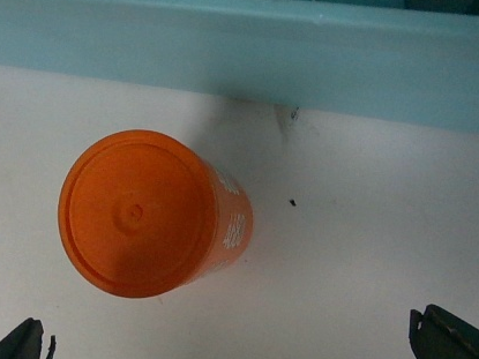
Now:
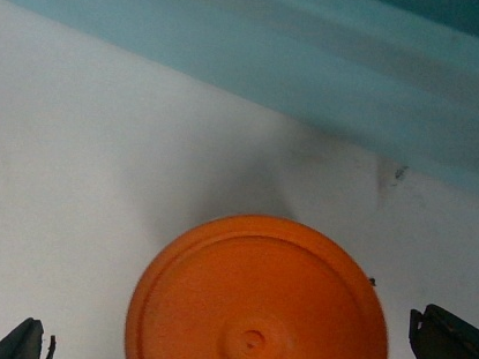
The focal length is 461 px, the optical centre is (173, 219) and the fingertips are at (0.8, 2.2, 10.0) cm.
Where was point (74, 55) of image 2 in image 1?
[45, 90]
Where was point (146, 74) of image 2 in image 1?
[97, 90]
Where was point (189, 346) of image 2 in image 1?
[97, 224]
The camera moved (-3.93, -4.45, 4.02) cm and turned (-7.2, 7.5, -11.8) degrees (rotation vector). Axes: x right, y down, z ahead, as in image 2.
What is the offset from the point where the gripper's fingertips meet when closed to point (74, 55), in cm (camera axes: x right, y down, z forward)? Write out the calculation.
In image 1: (45, 90)
Lens distortion: small
Corrected for the turn = (45, 90) rotated by (7.2, -7.5, 11.8) degrees = (8, -15)
Shift in y = -15 − 55 = -70 px
Pixels from centre = -15 − 219 = -234 px
Depth = (focal length × move down − pixels from centre × move ahead) / shift = (461 × (-4.45) − (-234) × 4.02) / (-70) = (-2051.45 − (-940.68)) / (-70) = -1110.77 / (-70) = 15.9 cm
Right of the camera = (x − centre x) × depth / focal length = (74 − 173) × 15.9 / 461 = -3.4 cm
Down from the camera = (y − centre y) × depth / focal length = (55 − 219) × 15.9 / 461 = -5.7 cm
From the fingertips = (right, down, depth) − fingertips = (-3.4, -5.7, 15.9) − (0.8, 2.2, 10.0) = (-4.2, -7.9, 5.9) cm
Would the fingertips close on that exact spot? no
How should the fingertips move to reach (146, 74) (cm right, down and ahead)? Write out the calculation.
In image 1: (97, 90)
Lens distortion: small
Corrected for the turn = (97, 90) rotated by (7.2, -7.5, 11.8) degrees = (65, 0)
Shift in x = 65 − 146 = -81 px
Pixels from centre = 65 − 173 = -108 px
Depth = (focal length × move right − pixels from centre × move ahead) / shift = (461 × (-3.93) − (-108) × 4.02) / (-81) = (-1811.73 − (-434.16)) / (-81) = -1377.57 / (-81) = 17.0 cm
Right of the camera = (x − centre x) × depth / focal length = (146 − 173) × 17.0 / 461 = -1.0 cm
Down from the camera = (y − centre y) × depth / focal length = (74 − 219) × 17.0 / 461 = -5.3 cm
From the fingertips = (right, down, depth) − fingertips = (-1.0, -5.3, 17.0) − (0.8, 2.2, 10.0) = (-1.8, -7.5, 7.0) cm
Would the fingertips close on that exact spot? no
